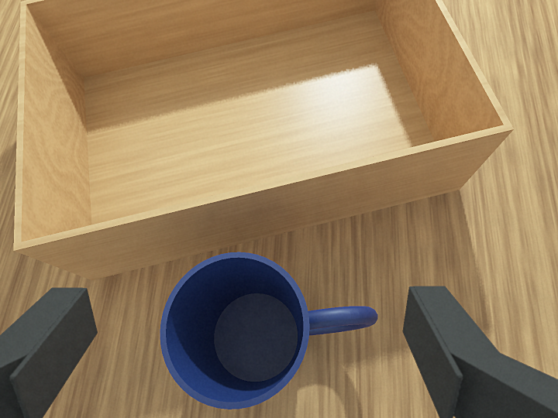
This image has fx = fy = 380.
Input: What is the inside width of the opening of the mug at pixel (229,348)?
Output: 7 cm
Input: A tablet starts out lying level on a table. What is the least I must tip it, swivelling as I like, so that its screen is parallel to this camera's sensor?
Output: 22 degrees
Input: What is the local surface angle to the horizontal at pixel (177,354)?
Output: 88 degrees
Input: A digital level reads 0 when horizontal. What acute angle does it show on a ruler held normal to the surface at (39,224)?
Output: 0 degrees
